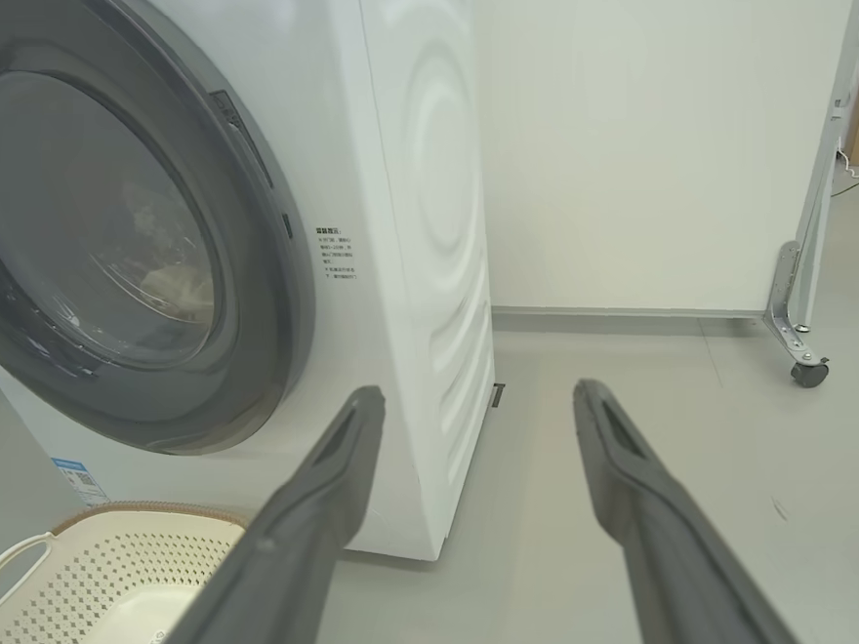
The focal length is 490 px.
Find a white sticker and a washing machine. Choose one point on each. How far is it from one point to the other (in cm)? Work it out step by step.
White sticker: pixel (333, 241), depth ≈ 41.4 cm
Washing machine: pixel (173, 156), depth ≈ 38.4 cm
Gap across the image ≈ 13.6 cm
Depth gap = 41.4 − 38.4 = 3.0 cm
Distance = √(gap across the image² + depth gap²) = √(13.6² + 3.0²) = 13.9 cm
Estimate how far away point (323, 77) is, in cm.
34.9
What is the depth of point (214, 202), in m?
0.392
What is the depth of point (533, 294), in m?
1.138
